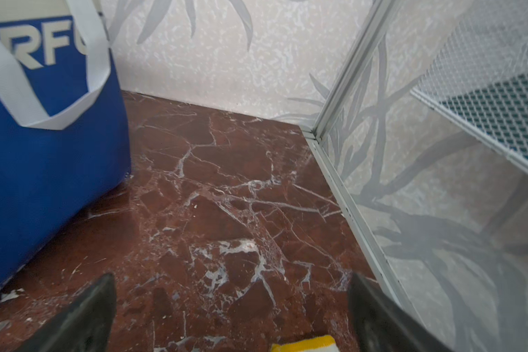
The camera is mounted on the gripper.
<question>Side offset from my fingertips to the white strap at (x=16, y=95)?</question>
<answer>Left 14.9 cm.</answer>
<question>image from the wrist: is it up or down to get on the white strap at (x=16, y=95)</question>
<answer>Up.</answer>
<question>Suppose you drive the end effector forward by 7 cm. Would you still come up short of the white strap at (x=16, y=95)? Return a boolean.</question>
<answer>True</answer>
